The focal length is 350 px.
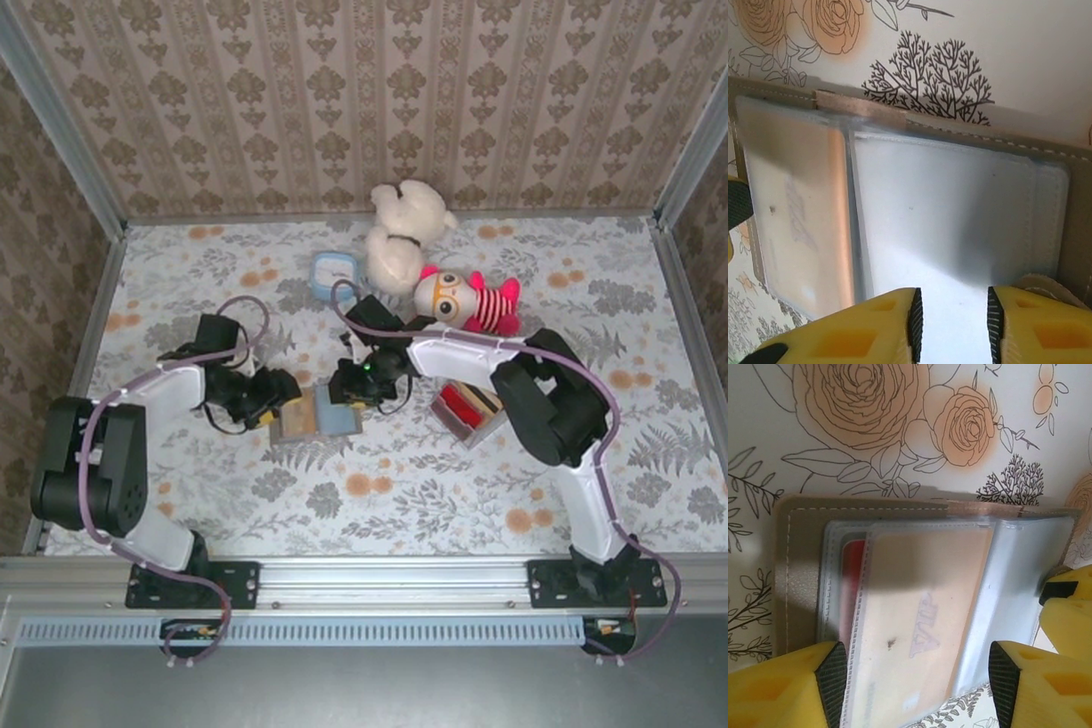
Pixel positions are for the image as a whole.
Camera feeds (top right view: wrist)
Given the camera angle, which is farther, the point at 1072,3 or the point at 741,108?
the point at 741,108

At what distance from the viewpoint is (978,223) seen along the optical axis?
91 mm

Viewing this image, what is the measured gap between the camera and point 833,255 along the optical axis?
13.5cm

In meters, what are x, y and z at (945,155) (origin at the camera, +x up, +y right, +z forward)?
(0.007, 0.009, 0.091)

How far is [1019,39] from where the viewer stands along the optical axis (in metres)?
0.075

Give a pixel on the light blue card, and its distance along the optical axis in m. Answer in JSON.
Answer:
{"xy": [948, 214], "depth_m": 0.096}

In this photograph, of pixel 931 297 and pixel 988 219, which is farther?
pixel 931 297

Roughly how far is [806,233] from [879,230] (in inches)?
1.59

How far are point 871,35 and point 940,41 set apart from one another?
0.083ft

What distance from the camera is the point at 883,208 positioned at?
11.1 centimetres

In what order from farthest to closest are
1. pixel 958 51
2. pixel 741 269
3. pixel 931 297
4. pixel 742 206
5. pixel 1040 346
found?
pixel 741 269 > pixel 742 206 > pixel 931 297 > pixel 958 51 > pixel 1040 346

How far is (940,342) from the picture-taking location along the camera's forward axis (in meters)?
0.116

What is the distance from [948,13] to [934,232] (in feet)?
0.194

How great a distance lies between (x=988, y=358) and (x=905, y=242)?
0.142 ft

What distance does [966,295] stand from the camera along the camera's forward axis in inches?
4.00

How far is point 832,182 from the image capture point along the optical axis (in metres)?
0.122

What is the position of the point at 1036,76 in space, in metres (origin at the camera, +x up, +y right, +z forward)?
(0.024, 0.029, 0.075)

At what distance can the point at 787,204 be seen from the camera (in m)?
0.146
